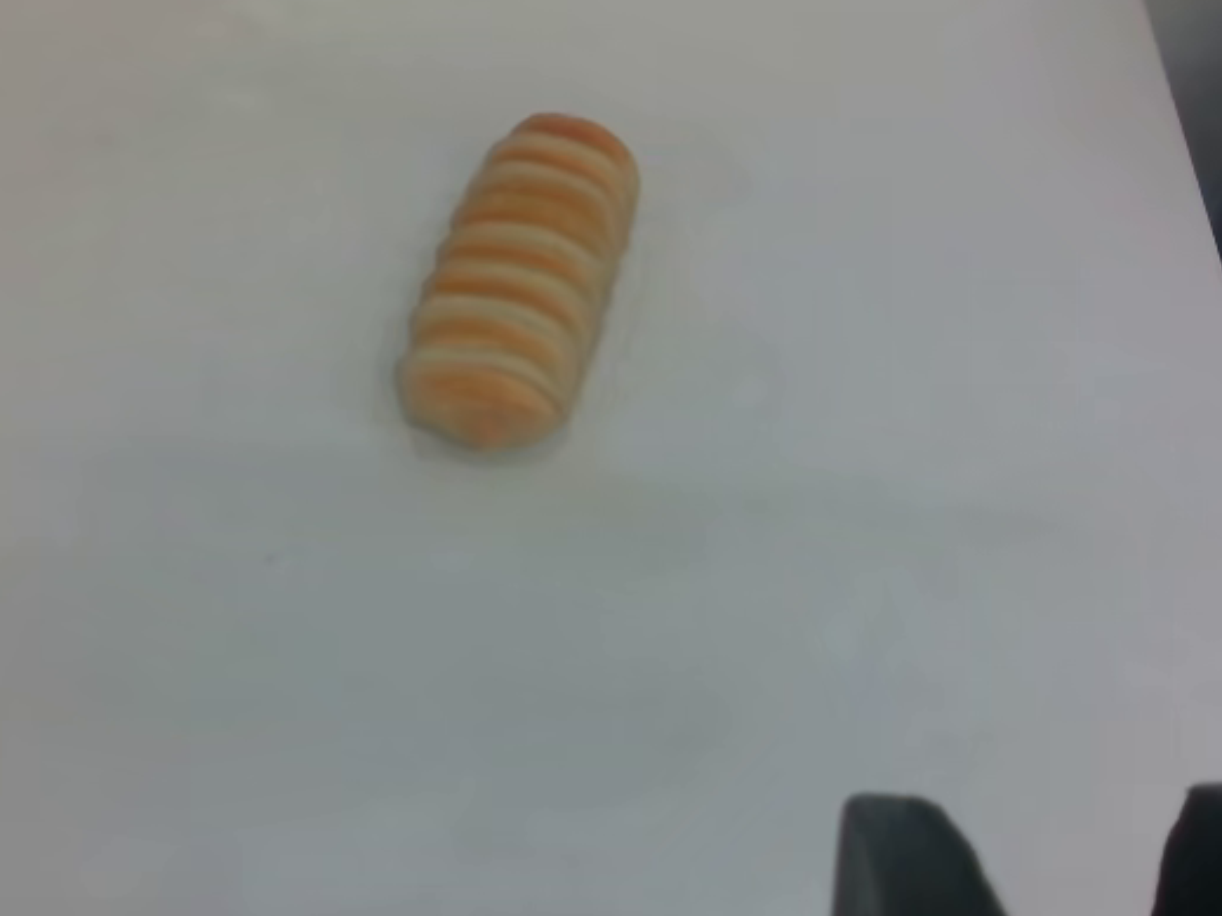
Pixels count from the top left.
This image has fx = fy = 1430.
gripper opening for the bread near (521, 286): 6cm
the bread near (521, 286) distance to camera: 49cm
